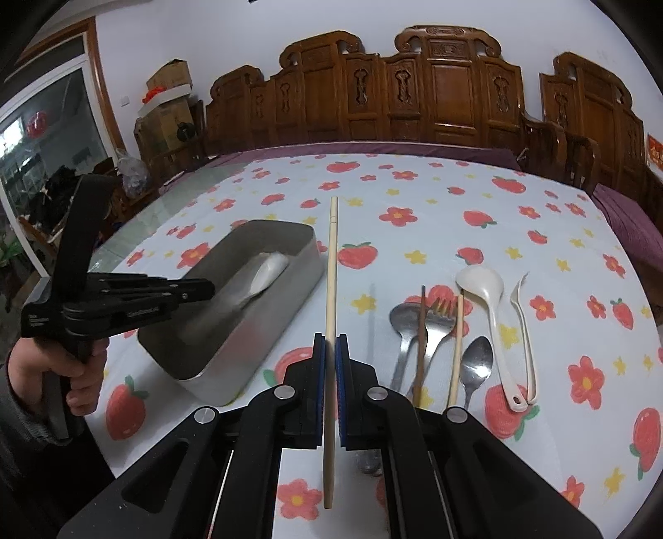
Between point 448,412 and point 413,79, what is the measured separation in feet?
4.42

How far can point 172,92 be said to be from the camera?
1.27 metres

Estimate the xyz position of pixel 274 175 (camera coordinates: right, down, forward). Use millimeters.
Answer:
(-145, -270, 614)

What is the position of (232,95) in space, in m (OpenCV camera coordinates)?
(-0.697, -1.308, 1.369)

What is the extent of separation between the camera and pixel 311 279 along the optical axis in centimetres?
27.4

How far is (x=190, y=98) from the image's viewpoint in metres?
1.53

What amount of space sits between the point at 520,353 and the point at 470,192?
1.057 feet

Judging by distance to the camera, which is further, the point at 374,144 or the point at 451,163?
the point at 374,144

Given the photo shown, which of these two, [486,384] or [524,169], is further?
[524,169]

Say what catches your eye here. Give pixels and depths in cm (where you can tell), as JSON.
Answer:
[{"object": "dark brown chopstick", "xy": [422, 344], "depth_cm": 19.5}, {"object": "pale chopstick", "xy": [331, 265]}, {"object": "small steel spoon", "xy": [476, 360], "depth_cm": 17.3}, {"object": "white ladle-shaped spoon", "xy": [482, 284], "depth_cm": 22.1}, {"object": "white plastic fork", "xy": [523, 314], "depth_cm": 20.0}, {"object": "steel fork", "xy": [440, 319], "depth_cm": 20.6}]

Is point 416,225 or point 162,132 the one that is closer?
point 416,225

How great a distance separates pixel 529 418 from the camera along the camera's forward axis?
134mm

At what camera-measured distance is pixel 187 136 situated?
1.44 metres

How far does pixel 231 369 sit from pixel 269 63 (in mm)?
1761

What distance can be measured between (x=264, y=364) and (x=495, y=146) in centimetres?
124.5

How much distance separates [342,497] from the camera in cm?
12.9

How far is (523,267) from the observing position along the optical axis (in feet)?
0.81

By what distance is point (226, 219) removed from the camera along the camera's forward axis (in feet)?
1.54
